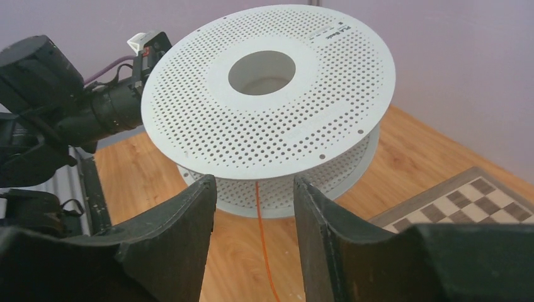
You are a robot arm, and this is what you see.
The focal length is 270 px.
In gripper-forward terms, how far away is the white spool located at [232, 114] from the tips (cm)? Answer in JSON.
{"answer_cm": 5.9}

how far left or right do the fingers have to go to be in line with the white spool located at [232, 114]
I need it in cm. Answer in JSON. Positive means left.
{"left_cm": 1.6}

